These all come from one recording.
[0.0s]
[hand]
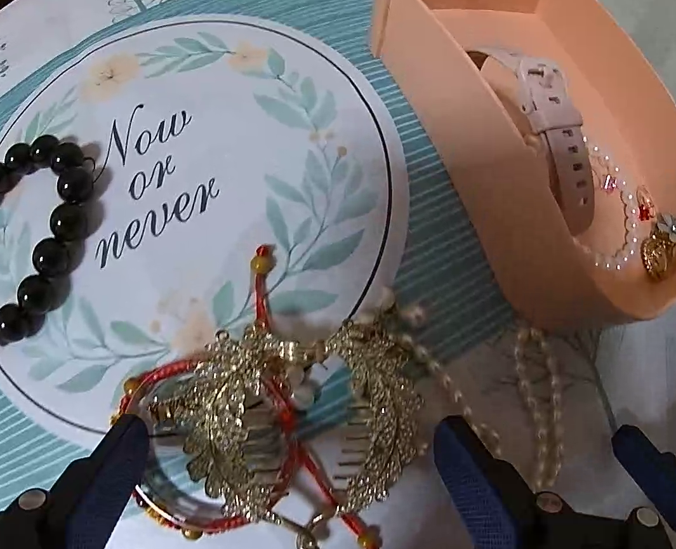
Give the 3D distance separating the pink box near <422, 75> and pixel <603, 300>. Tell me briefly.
Around 0.101 metres, point to point.
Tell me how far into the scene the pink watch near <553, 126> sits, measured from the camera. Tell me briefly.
0.094 metres or so.
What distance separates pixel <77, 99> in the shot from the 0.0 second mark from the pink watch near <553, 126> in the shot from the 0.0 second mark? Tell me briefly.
Best guess: 0.196 metres.
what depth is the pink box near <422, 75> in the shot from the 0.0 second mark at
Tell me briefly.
Close to 0.134 metres.
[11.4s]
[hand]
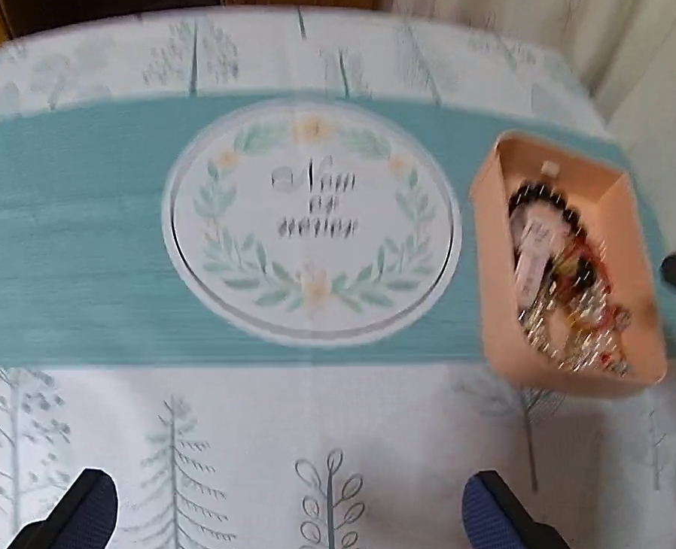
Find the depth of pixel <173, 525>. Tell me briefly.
It's 0.209 metres away.
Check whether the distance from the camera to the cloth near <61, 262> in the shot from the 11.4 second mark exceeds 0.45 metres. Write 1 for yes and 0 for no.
0
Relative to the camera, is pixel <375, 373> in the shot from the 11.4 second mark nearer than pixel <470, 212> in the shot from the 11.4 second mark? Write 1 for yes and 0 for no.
1
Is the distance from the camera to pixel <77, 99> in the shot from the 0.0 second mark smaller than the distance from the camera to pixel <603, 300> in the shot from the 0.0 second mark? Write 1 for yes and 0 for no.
0
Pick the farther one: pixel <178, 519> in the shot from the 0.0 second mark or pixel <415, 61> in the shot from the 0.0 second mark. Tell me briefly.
It would be pixel <415, 61> in the shot from the 0.0 second mark.
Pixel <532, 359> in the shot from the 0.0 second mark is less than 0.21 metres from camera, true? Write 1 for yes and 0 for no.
1
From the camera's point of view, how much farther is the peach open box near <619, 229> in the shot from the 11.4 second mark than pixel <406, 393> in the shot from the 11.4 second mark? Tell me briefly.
Estimated 0.063 metres.
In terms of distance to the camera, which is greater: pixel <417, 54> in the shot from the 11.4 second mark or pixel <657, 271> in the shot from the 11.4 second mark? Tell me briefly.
The more distant is pixel <417, 54> in the shot from the 11.4 second mark.
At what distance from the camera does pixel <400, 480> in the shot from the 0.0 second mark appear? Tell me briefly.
Approximately 0.117 metres.
